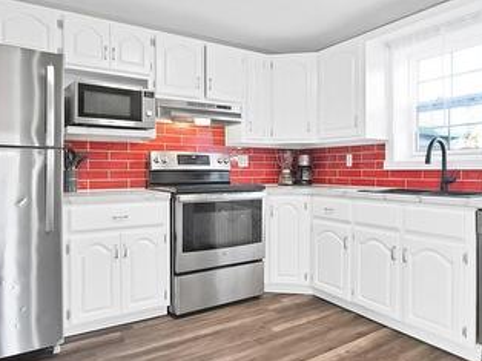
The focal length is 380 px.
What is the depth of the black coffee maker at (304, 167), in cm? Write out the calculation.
Opposite edges: (303, 153), (303, 185)
Actual size ≈ 33.3 cm
Apparent size = 185 - 153 = 32 px
Distance = focal length × actual size / apparent size = 380 × 33.3 / 32 = 395.4 cm
